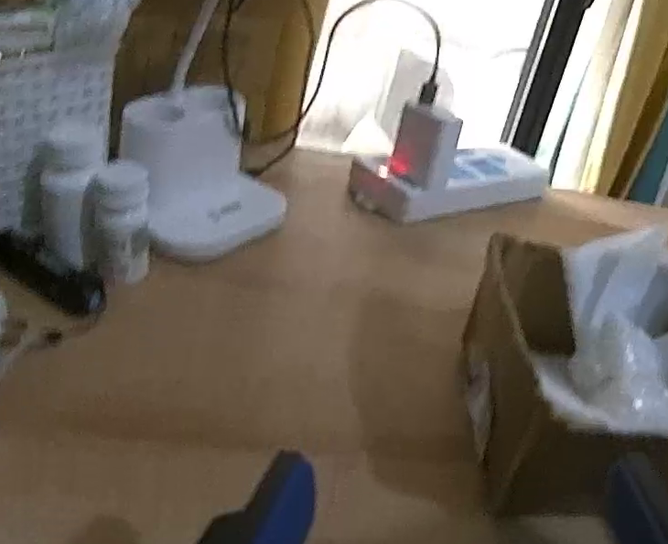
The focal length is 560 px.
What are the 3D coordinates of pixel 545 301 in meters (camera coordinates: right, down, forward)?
(0.111, 0.015, 0.280)

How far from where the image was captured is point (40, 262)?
0.278 meters

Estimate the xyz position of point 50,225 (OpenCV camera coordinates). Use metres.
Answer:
(-0.163, -0.029, 0.290)

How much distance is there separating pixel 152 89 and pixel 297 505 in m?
0.359

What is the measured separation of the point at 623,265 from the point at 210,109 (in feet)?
0.871

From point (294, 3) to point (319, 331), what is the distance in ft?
0.886

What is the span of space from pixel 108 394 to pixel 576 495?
0.206 m

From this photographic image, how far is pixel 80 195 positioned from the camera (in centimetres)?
27.8

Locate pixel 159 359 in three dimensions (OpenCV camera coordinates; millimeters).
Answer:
(-85, 40, 260)

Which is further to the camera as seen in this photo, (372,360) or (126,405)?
(372,360)

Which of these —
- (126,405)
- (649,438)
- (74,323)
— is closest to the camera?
(649,438)

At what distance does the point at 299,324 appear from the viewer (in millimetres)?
298

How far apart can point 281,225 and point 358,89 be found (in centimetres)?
180.6

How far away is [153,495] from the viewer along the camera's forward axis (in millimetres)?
198

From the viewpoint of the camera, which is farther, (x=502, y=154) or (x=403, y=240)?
(x=502, y=154)

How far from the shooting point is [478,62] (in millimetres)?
1668

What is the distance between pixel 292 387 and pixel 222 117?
18.8 cm

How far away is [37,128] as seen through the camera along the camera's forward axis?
284 mm

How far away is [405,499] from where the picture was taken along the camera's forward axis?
212 millimetres

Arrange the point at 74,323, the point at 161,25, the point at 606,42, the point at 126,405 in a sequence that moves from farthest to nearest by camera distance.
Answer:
the point at 606,42, the point at 161,25, the point at 74,323, the point at 126,405

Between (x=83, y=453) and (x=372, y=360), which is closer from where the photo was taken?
(x=83, y=453)

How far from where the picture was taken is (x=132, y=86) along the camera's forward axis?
1.229 ft

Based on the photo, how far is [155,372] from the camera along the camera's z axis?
253mm
